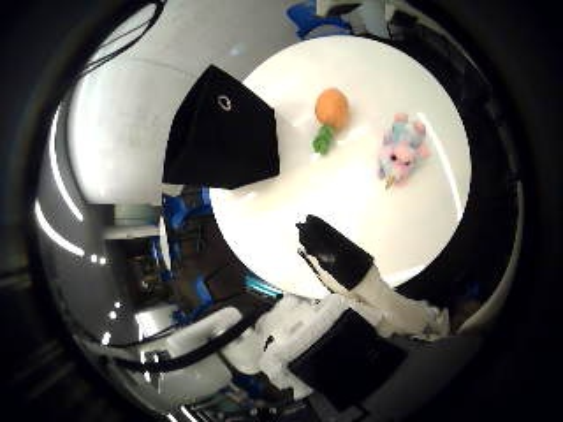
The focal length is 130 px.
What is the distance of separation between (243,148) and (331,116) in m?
0.220

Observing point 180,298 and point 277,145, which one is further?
point 180,298

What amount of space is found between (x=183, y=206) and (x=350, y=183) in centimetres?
220.4

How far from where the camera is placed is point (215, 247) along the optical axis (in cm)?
212.5

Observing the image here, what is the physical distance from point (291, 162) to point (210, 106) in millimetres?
268

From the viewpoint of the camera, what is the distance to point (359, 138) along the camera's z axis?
27.8 centimetres

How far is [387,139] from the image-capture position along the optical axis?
21.7cm

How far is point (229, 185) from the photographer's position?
475mm

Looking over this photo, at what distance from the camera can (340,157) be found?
310 millimetres

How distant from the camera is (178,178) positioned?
317 mm

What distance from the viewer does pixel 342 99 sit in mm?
231

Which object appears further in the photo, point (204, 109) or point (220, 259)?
point (220, 259)

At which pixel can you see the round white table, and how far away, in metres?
[387, 220], 0.245 metres

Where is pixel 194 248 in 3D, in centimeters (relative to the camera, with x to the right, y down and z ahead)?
(-199.1, 97.9, 265.7)

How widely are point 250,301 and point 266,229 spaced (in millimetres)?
1807

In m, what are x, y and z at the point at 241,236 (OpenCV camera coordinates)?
(-0.155, 0.121, 0.520)

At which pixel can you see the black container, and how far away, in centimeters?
[220, 136], 24.0 centimeters

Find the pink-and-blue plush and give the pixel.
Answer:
(402, 150)

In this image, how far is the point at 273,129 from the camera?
40.7 centimetres

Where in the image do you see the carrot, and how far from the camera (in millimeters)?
(329, 113), 249 millimeters

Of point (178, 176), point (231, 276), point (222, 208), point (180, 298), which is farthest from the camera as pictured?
point (180, 298)
